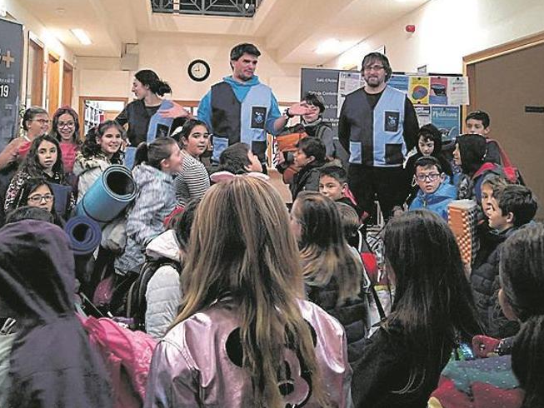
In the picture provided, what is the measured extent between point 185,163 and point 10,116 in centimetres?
177

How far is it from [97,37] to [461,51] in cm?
642

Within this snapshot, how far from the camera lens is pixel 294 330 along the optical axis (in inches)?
53.9

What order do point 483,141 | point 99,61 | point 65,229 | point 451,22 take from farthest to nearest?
point 99,61, point 451,22, point 483,141, point 65,229

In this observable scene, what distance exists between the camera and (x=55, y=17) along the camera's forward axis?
993cm

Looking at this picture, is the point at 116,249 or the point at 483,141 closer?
the point at 116,249

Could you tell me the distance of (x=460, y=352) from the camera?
1.79m

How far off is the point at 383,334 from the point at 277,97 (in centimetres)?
1263

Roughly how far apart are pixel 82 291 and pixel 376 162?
9.34ft

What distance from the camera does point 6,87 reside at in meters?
4.81

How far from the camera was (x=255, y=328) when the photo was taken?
4.36 ft

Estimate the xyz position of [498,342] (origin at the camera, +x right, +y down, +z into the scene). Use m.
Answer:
(0.50, 0.31, 1.45)

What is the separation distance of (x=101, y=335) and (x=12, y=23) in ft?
12.7

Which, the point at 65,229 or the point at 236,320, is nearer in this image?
the point at 236,320

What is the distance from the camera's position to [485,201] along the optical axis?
11.5 ft

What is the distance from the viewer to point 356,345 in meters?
2.27

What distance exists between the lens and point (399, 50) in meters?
9.70

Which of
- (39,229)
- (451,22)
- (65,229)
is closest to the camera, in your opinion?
(39,229)

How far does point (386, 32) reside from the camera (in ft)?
33.7

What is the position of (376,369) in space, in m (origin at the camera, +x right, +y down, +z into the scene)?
(0.28, 0.44, 1.74)

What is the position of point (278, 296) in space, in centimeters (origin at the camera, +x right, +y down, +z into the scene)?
(1, 19, 139)

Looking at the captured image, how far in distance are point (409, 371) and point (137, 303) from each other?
1.11 m

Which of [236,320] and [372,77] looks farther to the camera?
[372,77]
